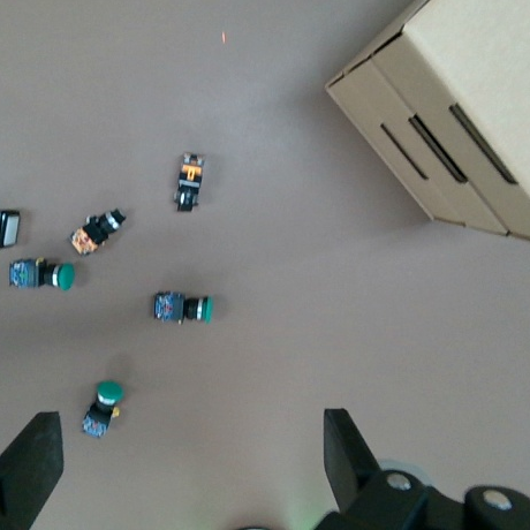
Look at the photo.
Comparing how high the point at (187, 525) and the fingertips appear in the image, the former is lower.
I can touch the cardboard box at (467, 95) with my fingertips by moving 8.2 in right, 6.5 in up and 8.1 in forward.
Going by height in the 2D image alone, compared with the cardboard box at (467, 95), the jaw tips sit lower.
